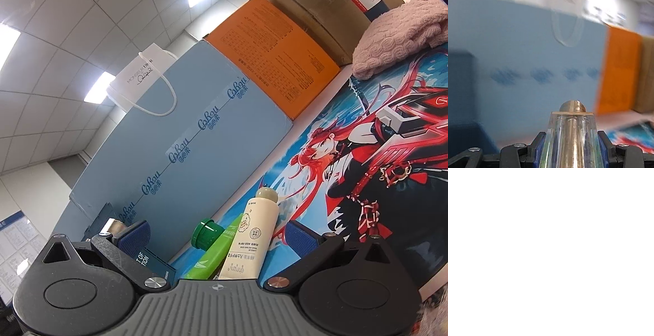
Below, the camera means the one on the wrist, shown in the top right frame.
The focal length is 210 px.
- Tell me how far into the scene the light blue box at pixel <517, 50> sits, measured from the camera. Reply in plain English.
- The range from the camera to the light blue box at pixel <517, 50> is 37.2 cm.
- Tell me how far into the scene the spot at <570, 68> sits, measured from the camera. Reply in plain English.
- The range from the camera to the spot at <570, 68> is 47.2 cm.
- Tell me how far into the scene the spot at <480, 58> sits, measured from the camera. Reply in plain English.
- The range from the camera to the spot at <480, 58> is 32.9 cm.
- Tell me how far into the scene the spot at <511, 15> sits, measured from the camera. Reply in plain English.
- The range from the camera to the spot at <511, 15> is 34.7 cm.
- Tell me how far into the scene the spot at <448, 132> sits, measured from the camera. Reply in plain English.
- The range from the camera to the spot at <448, 132> is 24.5 cm.
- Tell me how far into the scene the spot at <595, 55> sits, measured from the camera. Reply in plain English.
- The range from the camera to the spot at <595, 55> is 52.2 cm.
